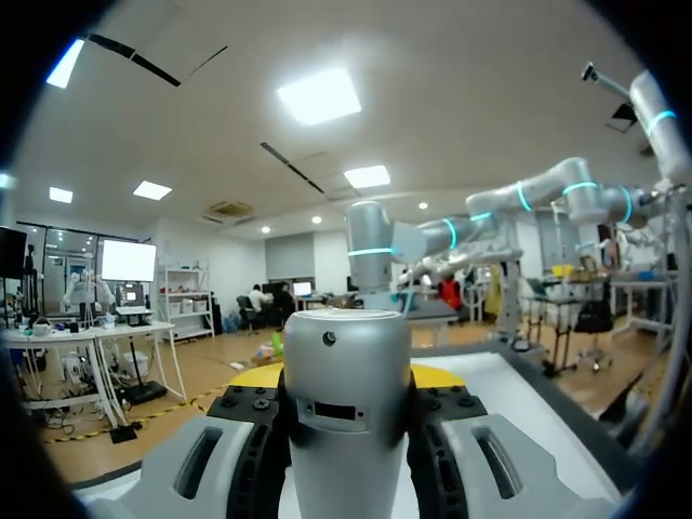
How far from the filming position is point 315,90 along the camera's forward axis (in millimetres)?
1445

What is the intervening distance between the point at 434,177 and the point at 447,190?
1.868 ft

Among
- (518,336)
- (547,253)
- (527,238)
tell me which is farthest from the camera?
(527,238)

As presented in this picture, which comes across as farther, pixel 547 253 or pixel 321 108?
pixel 547 253

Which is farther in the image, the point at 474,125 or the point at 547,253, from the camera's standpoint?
the point at 547,253

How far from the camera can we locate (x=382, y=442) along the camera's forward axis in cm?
6.6

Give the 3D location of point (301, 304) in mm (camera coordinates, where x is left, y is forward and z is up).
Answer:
(1157, 5169, -863)

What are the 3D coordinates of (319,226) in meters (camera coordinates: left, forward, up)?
(0.743, 5.291, 0.951)

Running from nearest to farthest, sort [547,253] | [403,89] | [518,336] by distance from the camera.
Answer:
1. [403,89]
2. [518,336]
3. [547,253]

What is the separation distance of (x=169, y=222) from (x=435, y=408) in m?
5.38

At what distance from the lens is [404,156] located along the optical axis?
9.112 ft

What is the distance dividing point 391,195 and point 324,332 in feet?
13.86

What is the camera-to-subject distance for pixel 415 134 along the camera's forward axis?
228.2 centimetres

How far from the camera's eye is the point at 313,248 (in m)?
5.47

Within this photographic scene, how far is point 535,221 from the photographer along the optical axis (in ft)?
12.82

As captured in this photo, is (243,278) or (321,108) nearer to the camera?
(321,108)

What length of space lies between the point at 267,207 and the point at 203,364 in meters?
3.02

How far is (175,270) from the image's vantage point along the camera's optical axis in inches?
139.56

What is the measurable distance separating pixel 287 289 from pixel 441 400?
550.1 cm

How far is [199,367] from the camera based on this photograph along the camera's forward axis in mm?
2318

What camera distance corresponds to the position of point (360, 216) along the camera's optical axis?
1.634ft

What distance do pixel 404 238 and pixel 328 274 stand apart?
4.89 m

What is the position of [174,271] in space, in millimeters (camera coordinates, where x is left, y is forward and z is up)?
(3670, 3734, -101)
